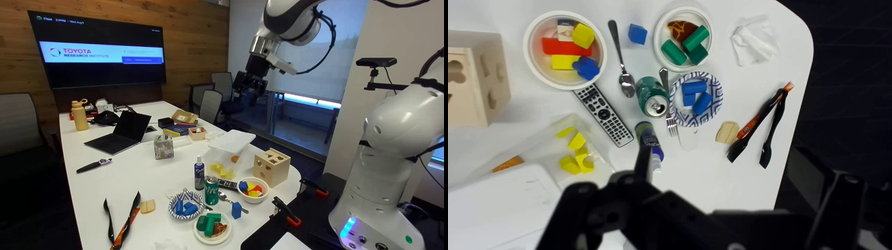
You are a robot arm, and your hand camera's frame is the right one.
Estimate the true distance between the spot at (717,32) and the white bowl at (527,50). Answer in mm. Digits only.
417

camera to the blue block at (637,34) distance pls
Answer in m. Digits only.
0.547

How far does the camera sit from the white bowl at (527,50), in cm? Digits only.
48.8

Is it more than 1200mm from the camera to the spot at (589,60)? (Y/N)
N

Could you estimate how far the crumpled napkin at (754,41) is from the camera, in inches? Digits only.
24.7

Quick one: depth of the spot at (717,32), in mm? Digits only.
620

